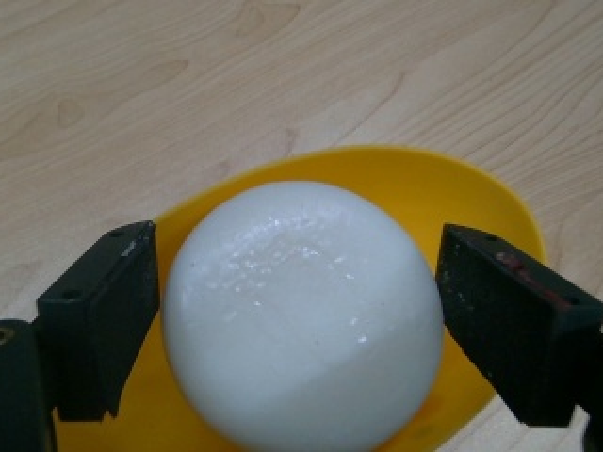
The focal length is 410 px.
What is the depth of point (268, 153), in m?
0.175
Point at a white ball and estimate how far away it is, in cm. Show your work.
Location: (300, 315)
Edge pixels: (164, 316), (441, 316)
Size in the image = 441 − 164 = 277 px
Physical size ≈ 5.1 cm
Depth = focal length × physical size ÷ size in the image = 410 × 5.1 ÷ 277 = 7.5 cm
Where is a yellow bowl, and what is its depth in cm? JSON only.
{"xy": [479, 198], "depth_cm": 9.6}
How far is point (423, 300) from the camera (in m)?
0.075
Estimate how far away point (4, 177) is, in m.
0.164
